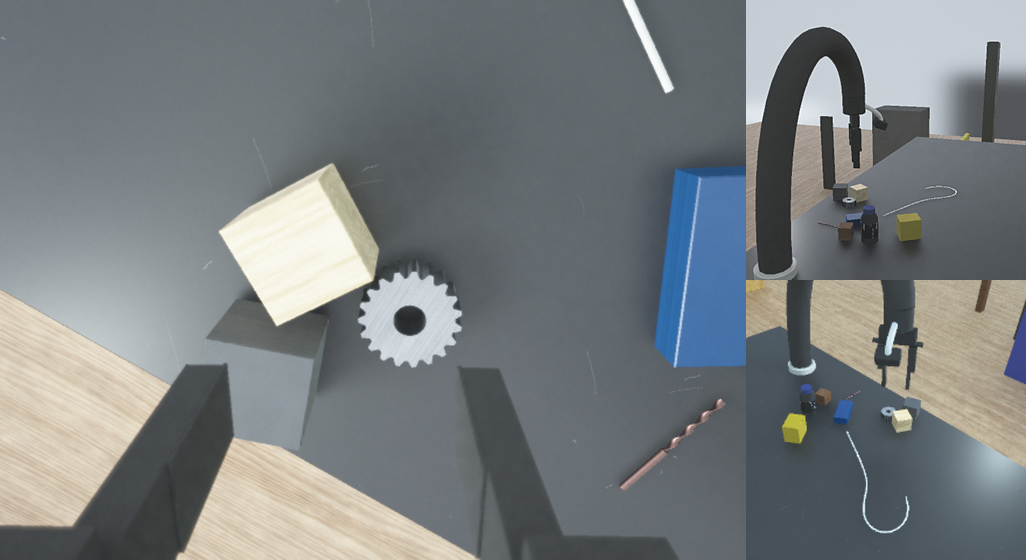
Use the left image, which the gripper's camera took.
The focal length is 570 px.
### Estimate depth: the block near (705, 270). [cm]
22.7 cm, roughly.

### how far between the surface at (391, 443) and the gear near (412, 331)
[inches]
My estimate is 2.8 in.

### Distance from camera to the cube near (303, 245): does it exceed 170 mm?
Yes

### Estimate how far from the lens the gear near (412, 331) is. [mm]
About 251 mm from the camera.

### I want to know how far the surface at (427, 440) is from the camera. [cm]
Looks like 28.6 cm.

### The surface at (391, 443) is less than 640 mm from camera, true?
Yes

